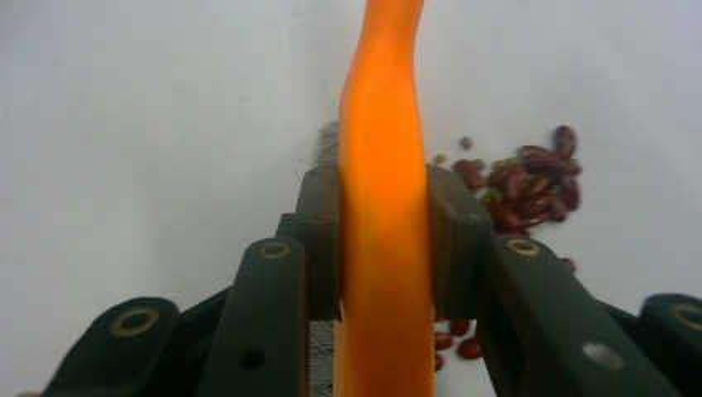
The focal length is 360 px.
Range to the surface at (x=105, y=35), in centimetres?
I'd estimate 19.1 centimetres.
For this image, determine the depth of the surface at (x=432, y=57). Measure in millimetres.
Around 174 millimetres.
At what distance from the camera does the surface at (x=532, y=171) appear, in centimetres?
I'd say 15.4 centimetres.
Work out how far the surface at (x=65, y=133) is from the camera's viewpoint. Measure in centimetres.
I'd say 17.6 centimetres.
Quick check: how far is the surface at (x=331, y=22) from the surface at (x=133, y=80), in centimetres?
Roughly 10.6 centimetres.
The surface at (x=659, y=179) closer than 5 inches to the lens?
no
